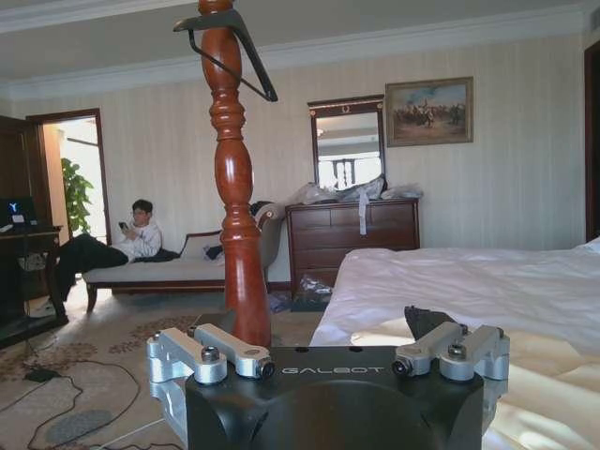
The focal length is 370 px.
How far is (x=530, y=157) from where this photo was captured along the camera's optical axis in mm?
3455

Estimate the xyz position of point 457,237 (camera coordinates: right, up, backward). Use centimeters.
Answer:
(152.1, -7.8, -360.6)

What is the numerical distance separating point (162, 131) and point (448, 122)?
2.972m

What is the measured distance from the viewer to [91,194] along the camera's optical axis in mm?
4426

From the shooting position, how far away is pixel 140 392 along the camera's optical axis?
1.822 metres

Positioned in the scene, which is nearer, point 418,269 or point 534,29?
point 418,269

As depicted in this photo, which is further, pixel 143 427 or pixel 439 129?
pixel 439 129

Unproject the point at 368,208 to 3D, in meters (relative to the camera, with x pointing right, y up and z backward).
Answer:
(0.592, 0.186, -3.255)

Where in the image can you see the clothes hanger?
[230, 48]

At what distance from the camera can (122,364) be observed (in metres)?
2.191

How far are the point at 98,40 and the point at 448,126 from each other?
3.380 meters

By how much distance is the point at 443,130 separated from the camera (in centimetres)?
355.7

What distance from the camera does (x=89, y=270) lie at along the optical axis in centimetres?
342.4

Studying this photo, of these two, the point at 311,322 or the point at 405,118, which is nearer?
the point at 311,322

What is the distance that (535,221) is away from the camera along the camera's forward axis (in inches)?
136.99

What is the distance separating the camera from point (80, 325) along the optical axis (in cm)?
299.5

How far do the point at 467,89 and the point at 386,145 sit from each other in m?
0.908

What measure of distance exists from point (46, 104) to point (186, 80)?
5.704 ft
